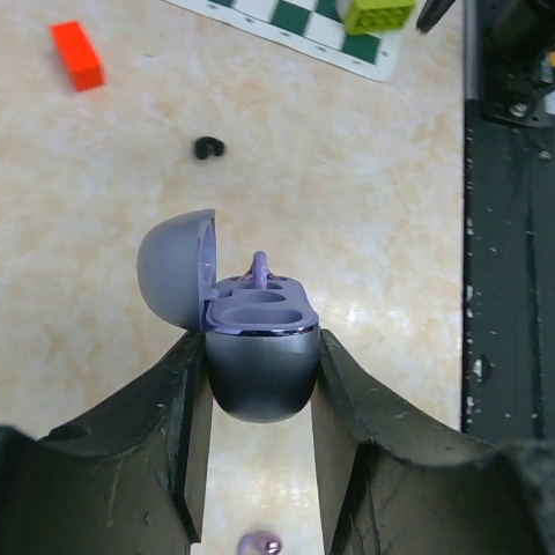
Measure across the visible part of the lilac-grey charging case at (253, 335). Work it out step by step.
Actual size ≈ 5.4 cm
Edge pixels: (170, 220), (304, 405)
Size in pixels = sqrt((304 - 170)^2 + (405 - 220)^2) = 228 px
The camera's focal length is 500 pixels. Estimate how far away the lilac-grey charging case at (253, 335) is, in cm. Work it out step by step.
Distance from the camera = focal length * actual size / size in pixels = 500 * 5.4 / 228 = 11.8 cm
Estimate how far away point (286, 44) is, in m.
0.476
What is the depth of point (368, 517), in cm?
7.6
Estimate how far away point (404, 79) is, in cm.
49.0
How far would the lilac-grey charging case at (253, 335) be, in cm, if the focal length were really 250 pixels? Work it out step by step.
Distance from the camera = focal length * actual size / size in pixels = 250 * 5.4 / 228 = 5.9 cm
